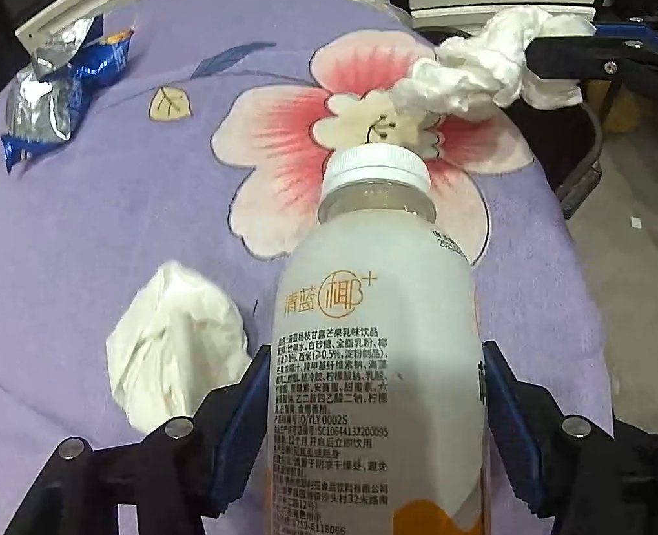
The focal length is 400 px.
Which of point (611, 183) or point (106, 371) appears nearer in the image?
point (106, 371)

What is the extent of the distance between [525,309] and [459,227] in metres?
0.043

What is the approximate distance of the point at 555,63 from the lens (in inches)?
4.78

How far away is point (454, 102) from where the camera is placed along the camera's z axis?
133mm

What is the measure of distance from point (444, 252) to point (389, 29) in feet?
0.608

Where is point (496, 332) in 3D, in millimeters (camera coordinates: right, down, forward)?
(61, 25, 136)

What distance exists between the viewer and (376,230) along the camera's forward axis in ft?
0.341

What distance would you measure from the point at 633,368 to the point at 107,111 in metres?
1.010

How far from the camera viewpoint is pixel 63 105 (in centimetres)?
23.4

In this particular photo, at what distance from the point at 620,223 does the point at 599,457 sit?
1025 mm

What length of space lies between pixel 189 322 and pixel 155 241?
7.2cm

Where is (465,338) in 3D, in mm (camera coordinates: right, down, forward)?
(34, 18, 94)

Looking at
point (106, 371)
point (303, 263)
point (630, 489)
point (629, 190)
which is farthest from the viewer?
point (629, 190)

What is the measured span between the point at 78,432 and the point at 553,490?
196mm

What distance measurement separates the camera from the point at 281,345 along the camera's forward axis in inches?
3.96

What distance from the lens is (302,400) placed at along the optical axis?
87 mm

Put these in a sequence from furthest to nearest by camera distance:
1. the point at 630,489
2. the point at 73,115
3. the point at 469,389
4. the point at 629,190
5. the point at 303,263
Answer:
the point at 629,190 > the point at 73,115 > the point at 303,263 > the point at 469,389 > the point at 630,489

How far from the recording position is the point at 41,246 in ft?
0.693

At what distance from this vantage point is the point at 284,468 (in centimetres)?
8.4

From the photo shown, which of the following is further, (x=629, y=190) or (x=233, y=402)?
(x=629, y=190)

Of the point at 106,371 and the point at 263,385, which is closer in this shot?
the point at 263,385

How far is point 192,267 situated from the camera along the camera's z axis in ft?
0.576

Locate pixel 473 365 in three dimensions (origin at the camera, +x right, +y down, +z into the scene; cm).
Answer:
(3.5, 2.4, 9.1)
